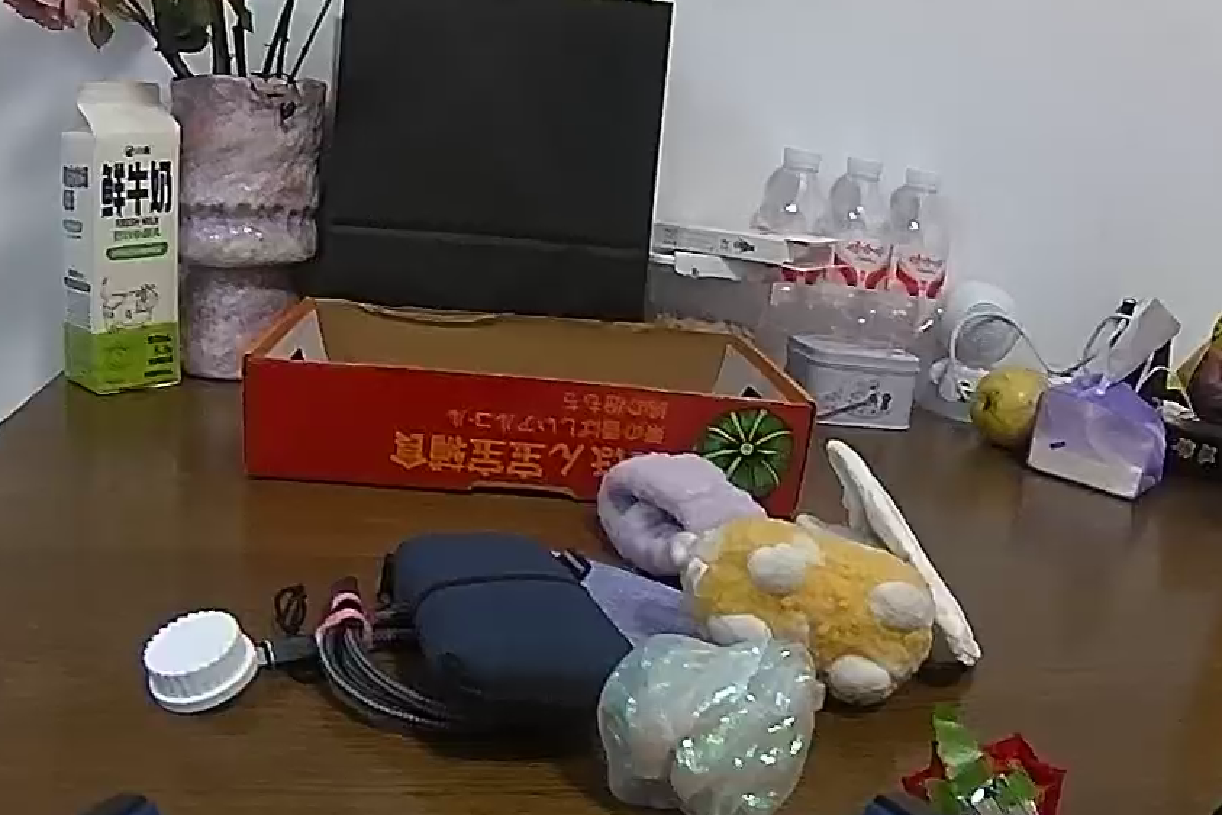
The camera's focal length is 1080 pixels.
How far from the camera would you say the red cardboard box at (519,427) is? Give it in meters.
0.596 m
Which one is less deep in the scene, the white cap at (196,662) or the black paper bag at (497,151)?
the white cap
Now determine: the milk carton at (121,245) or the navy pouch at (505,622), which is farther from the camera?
the milk carton
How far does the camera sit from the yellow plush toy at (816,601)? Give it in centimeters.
39.7 cm
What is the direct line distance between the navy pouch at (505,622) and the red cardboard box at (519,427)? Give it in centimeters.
24.3 cm
